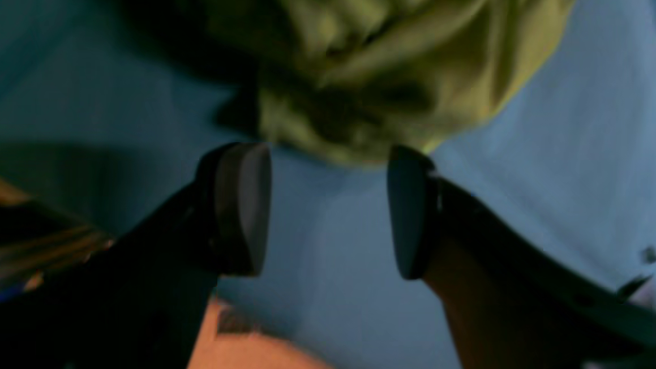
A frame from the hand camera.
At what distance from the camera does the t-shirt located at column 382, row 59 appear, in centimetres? 12.9
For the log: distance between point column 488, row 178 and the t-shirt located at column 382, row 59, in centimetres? 14.0
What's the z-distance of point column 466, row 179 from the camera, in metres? 0.218
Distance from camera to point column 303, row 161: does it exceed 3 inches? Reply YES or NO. YES
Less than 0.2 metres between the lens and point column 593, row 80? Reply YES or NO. NO
